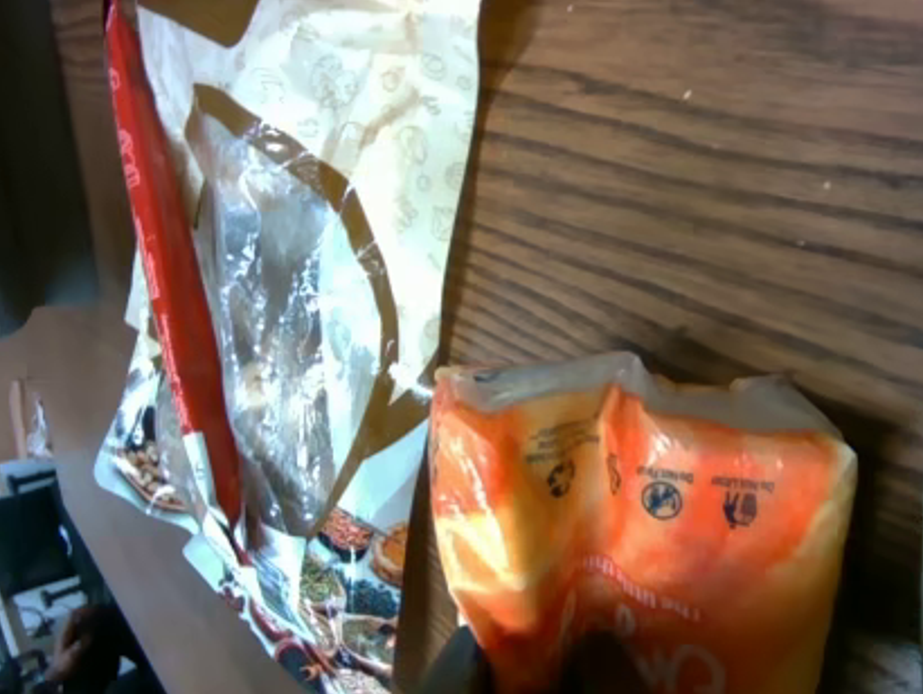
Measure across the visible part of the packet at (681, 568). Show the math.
True span ≈ 4.7 cm
Opposite edges: (441, 552), (838, 580)
Apparent span = sqrt((838 - 441)^2 + (580 - 552)^2) = 398 px
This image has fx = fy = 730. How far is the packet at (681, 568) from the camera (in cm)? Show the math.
Depth = focal length * true span / apparent span = 730 * 4.7 / 398 = 8.6 cm
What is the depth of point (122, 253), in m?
0.333
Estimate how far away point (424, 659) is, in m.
0.191
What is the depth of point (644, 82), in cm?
10.1
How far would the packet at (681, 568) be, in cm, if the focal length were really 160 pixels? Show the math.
Depth = focal length * true span / apparent span = 160 * 4.7 / 398 = 1.9 cm
